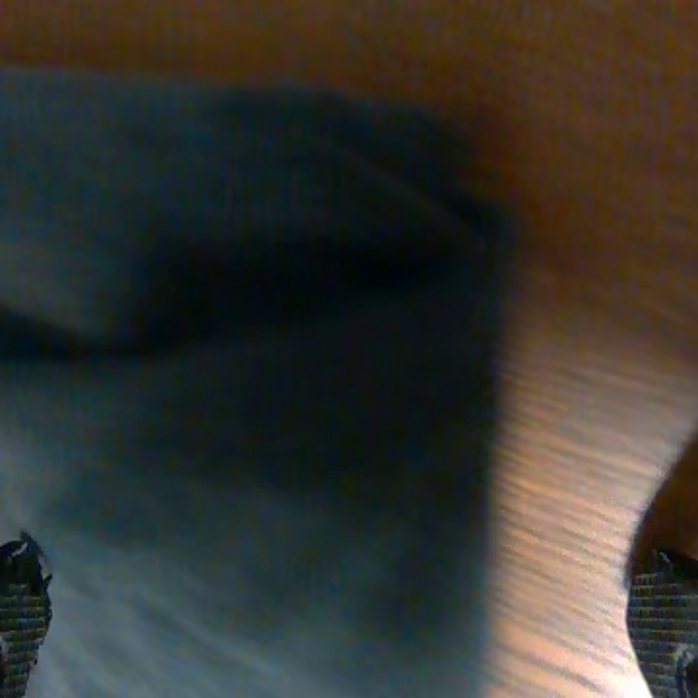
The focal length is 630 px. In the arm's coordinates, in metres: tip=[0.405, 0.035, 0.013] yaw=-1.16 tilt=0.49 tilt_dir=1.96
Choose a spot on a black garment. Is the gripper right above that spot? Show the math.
Black garment: at (109, 293)
Spot straight below the gripper: (399, 494)
Gap right in the image ≈ -0.059 m
Gap up in the image ≈ 0.031 m
Image right, in the arm's axes = (cos(yaw), sin(yaw)) = (cos(-1.16), sin(-1.16)) = (0.399, -0.917)
Image up, in the arm's axes = (-sin(yaw), cos(yaw)) = (0.917, 0.399)
Move = gap right · image right + gap up · image up = -0.059 · (0.399, -0.917) + 0.031 · (0.917, 0.399) = (0.005, 0.066) m
New position = tip + move = (0.405, 0.035) + (0.005, 0.066) = (0.410, 0.101) m
Length of the move = √(0.005² + 0.066²) = 0.066 m
Lined up (within 0.02 m)? 0.066 ≥ 0.02, so no
